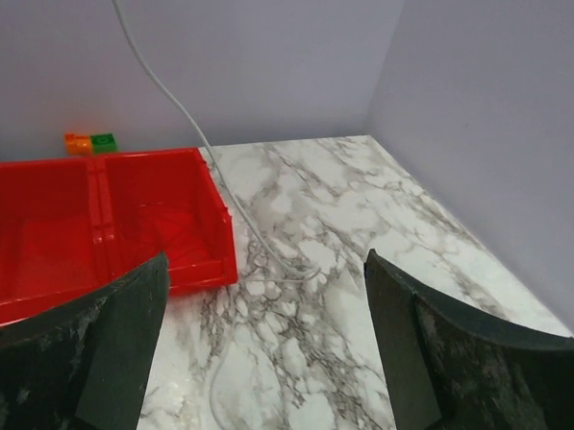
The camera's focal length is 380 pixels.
Prompt: How far away does the surface at (410, 407) sit from the point where this was shot (m)?
Response: Approximately 0.100 m.

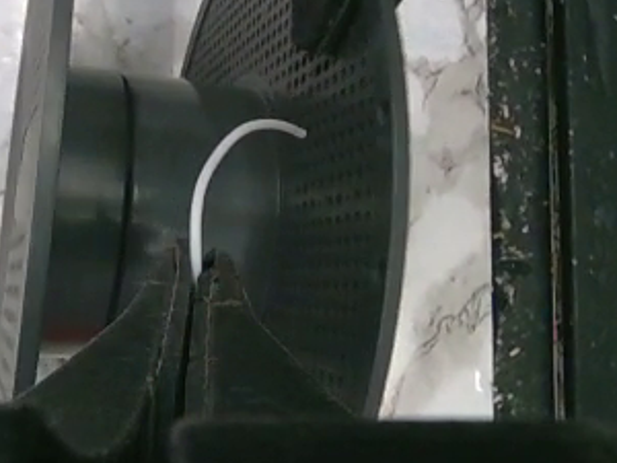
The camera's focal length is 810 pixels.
Prompt: How far away does the surface at (356, 99) sit from the point where this was shot (m)?
Response: Approximately 0.171 m.

